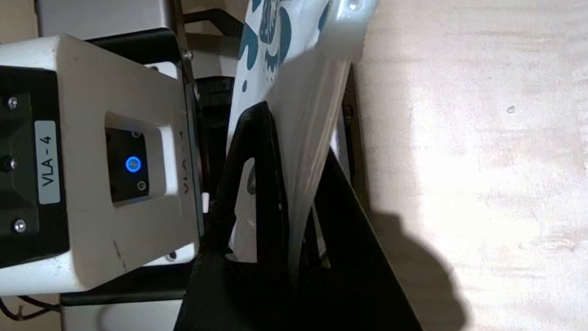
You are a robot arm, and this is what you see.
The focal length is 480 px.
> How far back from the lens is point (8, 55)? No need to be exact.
230 millimetres.
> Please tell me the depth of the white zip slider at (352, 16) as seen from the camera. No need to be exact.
74 millimetres.
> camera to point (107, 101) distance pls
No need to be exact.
286 millimetres.
